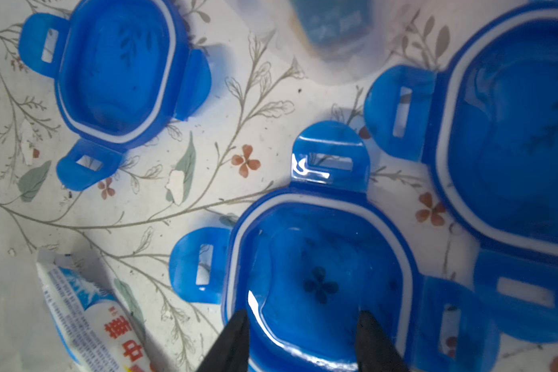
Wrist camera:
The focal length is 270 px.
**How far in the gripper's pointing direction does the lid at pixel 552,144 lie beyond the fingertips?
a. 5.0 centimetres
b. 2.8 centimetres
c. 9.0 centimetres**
b

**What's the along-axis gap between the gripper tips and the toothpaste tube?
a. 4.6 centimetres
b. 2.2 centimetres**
b

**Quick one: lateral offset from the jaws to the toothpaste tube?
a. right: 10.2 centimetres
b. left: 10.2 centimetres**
b

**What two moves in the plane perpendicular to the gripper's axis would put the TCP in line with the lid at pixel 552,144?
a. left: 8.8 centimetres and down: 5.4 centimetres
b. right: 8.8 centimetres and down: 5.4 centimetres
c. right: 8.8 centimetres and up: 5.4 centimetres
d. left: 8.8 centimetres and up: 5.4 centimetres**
c

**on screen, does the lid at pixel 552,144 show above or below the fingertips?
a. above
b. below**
a

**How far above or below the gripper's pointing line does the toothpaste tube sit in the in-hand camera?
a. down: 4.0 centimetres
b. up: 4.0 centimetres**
a

